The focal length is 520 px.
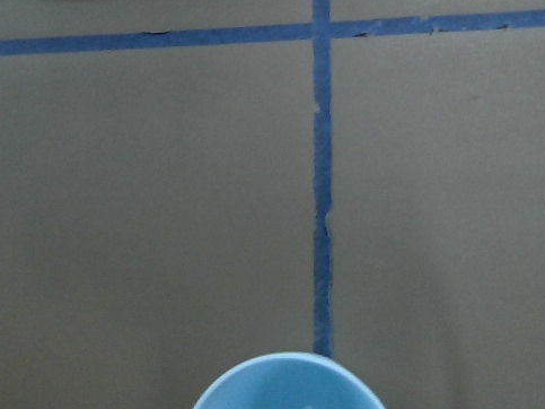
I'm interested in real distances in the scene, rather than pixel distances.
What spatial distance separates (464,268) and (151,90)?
192mm

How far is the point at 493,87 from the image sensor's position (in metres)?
0.269

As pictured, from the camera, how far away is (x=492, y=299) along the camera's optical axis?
25.4 centimetres

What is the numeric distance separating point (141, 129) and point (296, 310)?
130 millimetres

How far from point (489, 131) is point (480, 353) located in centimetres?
11.0

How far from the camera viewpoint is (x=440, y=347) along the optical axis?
0.254 metres

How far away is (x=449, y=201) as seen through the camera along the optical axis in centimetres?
26.3

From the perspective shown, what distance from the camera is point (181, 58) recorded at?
293mm

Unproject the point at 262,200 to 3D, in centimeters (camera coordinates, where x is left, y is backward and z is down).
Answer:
(0.5, -27.5, -0.2)

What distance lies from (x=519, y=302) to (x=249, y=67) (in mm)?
184

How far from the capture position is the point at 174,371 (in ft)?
0.881

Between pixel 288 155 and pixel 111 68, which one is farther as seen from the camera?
pixel 111 68

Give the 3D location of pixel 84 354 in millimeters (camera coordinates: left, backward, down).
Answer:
(98, -276, 77)

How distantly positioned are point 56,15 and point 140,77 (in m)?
0.068

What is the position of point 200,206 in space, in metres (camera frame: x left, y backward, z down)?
(0.039, -0.279, 0.001)

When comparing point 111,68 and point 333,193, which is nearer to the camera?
point 333,193

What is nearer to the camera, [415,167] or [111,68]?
[415,167]

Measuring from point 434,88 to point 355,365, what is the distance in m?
0.148

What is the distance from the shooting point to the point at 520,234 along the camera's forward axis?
0.843 feet

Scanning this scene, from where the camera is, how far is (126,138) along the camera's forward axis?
29.0 centimetres

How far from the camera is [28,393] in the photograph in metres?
0.276
